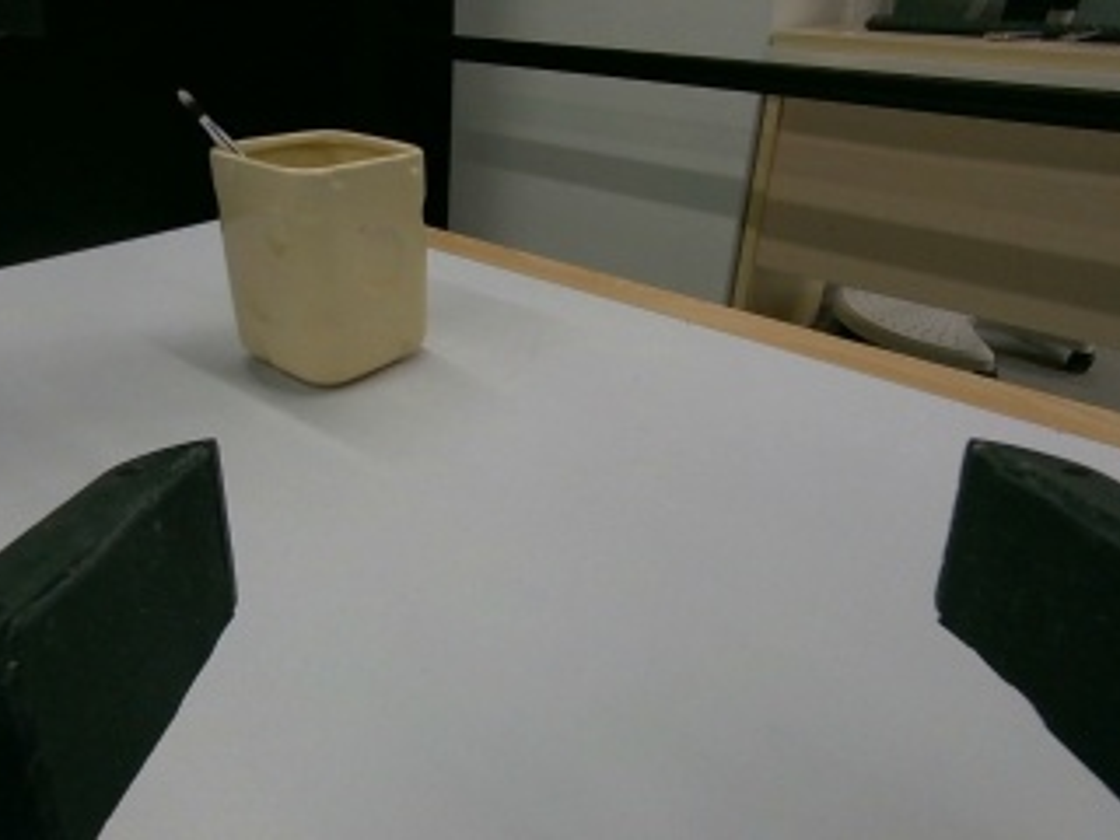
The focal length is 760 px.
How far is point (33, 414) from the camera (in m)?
0.35
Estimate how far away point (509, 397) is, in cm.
38.5
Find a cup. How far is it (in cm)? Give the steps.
Location: (320, 253)
Edge pixels: (228, 270), (426, 245)
Size in the image = √((426 − 228)² + (270 − 245)²) = 200 px
Physical size ≈ 9.9 cm
Distance from the camera = focal length × physical size / size in the image = 760 × 9.9 / 200 = 37.6 cm
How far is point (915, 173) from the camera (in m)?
1.30
